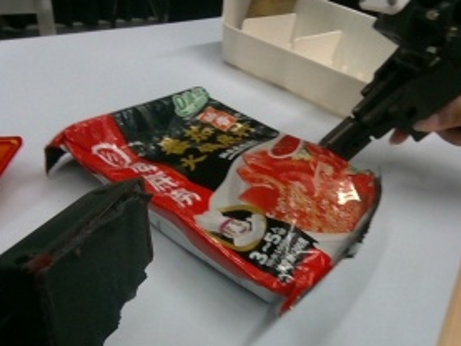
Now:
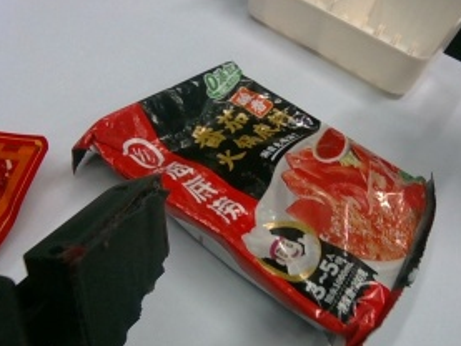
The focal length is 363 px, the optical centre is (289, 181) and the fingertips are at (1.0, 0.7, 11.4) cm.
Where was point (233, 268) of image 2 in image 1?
[188, 249]
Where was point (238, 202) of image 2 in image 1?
[195, 192]
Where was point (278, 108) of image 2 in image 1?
[241, 123]
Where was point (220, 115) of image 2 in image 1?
[187, 129]
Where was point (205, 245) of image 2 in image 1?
[163, 231]
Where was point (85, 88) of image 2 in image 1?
[67, 112]
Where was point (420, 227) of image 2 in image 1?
[366, 211]
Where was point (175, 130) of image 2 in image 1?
[144, 139]
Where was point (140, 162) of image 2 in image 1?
[108, 161]
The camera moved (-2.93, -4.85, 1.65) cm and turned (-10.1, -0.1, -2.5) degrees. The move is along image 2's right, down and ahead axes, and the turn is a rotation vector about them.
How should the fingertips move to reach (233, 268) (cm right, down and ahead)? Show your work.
Same point in image 1: (188, 249)
Lens distortion: small
Without the rotation = (188, 249) rotated by (10.1, 0.1, 2.5) degrees = (189, 180)
Parallax in y = 180 − 268 = -88 px
Pixels from centre = 180 − 181 = -1 px
Depth = (focal length × move down − pixels from centre × move ahead) ÷ parallax = (363 × (-4.85) − (-1) × 1.65) ÷ (-88) = (-1760.55 − (-1.65)) ÷ (-88) = -1758.9 ÷ (-88) = 20.0 cm
Right of the camera = (x − centre x) × depth ÷ focal length = (233 − 289) × 20.0 ÷ 363 = -3.1 cm
Down from the camera = (y − centre y) × depth ÷ focal length = (268 − 181) × 20.0 ÷ 363 = 4.8 cm
Offset = (right, down, depth) − fingertips = (-3.1, 4.8, 20.0) − (1.0, 0.7, 11.4) = (-4.1, 4.1, 8.6) cm
Between the fingers? no
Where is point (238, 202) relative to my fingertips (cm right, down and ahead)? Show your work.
Same point in image 1: (195, 192)
Lens distortion: small
Without the rotation = (195, 192) rotated by (10.1, 0.1, 2.5) degrees = (196, 123)
Parallax in y = 123 − 202 = -79 px
Pixels from centre = 123 − 181 = -58 px
Depth = (focal length × move down − pixels from centre × move ahead) ÷ parallax = (363 × (-4.85) − (-58) × 1.65) ÷ (-79) = (-1760.55 − (-95.7)) ÷ (-79) = -1664.85 ÷ (-79) = 21.1 cm
Right of the camera = (x − centre x) × depth ÷ focal length = (238 − 289) × 21.1 ÷ 363 = -3.0 cm
Down from the camera = (y − centre y) × depth ÷ focal length = (202 − 181) × 21.1 ÷ 363 = 1.2 cm
Offset = (right, down, depth) − fingertips = (-3.0, 1.2, 21.1) − (1.0, 0.7, 11.4) = (-4.0, 0.5, 9.7) cm
Between the fingers? no
